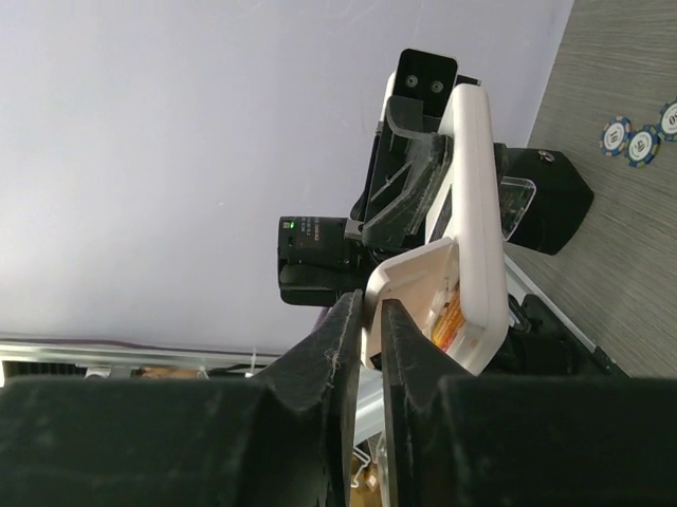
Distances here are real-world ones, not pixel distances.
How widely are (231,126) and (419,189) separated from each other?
50.6cm

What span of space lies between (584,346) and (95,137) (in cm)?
66.1

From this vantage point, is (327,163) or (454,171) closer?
(454,171)

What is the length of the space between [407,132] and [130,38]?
0.509 meters

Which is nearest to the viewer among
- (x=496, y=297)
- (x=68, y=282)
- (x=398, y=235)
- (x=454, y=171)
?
(x=496, y=297)

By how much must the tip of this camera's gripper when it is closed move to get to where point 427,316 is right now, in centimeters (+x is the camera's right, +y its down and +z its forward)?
(2.1, 0.4, 0.7)

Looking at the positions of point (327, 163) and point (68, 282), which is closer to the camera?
point (327, 163)

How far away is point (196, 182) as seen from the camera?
0.678 meters

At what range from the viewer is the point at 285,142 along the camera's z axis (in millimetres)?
661

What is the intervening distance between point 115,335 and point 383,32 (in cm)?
62.4

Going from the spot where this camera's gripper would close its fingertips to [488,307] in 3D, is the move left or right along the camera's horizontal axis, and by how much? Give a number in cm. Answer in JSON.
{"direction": "right", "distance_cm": 3.4}

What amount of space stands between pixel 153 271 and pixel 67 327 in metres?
0.173

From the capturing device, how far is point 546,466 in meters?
0.029

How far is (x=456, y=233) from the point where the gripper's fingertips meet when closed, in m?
0.039

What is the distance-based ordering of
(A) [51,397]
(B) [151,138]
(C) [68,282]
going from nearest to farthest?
(A) [51,397]
(B) [151,138]
(C) [68,282]

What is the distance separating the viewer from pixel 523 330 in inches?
20.81

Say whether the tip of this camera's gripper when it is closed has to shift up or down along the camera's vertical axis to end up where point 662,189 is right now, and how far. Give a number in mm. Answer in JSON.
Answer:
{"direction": "up", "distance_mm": 74}

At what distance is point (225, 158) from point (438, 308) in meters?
0.570

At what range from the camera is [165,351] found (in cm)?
78.3

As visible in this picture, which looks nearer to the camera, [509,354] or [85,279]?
[509,354]

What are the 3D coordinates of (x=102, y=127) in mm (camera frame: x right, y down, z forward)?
(-313, -169, 637)

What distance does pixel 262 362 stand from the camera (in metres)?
0.800

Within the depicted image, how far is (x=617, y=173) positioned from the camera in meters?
0.436

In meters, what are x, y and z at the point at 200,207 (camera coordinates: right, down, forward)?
(-0.202, -0.068, 0.695)

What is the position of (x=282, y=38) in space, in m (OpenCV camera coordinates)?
(-0.071, -0.280, 0.601)

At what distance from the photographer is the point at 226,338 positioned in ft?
2.615

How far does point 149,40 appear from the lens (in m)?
0.594
